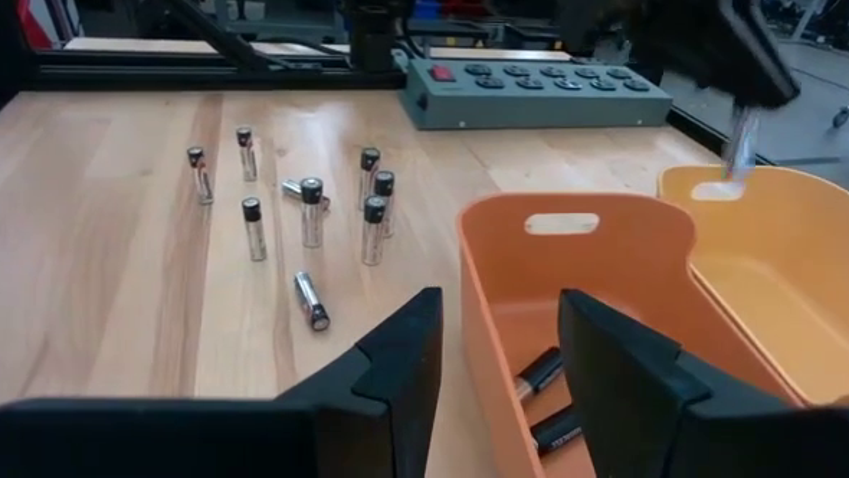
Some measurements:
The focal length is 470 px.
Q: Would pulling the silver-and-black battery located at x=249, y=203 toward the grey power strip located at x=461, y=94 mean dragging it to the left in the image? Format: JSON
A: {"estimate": "no"}
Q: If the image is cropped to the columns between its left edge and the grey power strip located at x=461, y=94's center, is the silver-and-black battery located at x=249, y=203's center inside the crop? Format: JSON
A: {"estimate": "yes"}
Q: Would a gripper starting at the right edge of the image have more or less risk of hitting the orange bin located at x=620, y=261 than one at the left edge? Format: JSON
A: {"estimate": "more"}
